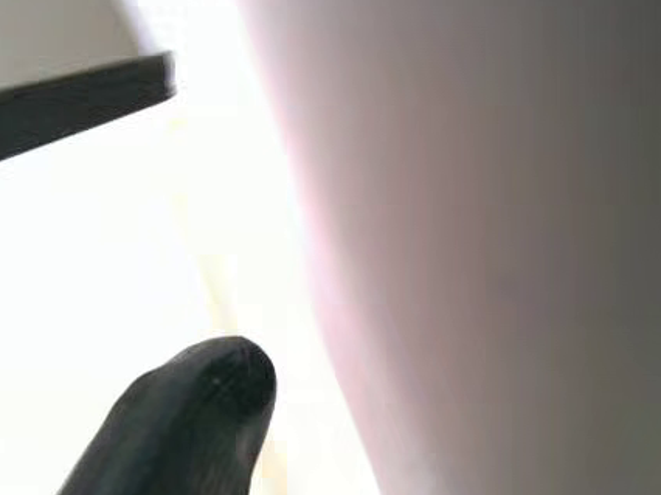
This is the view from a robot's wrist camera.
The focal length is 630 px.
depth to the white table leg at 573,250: 0.09 m.
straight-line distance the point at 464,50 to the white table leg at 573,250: 0.04 m.
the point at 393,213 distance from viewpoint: 0.08 m.
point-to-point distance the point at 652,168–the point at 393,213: 0.04 m.
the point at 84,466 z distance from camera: 0.07 m.
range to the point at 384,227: 0.08 m.
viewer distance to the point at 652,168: 0.08 m.
